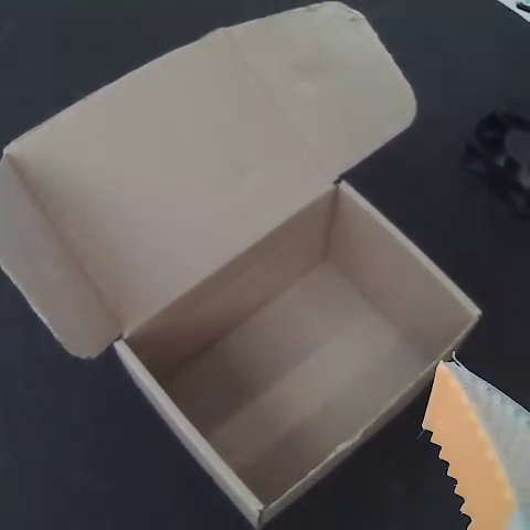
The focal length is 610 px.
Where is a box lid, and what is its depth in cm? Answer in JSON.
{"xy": [112, 209], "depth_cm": 34.0}
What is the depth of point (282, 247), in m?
0.389
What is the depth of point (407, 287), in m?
0.377
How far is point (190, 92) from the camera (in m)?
0.356
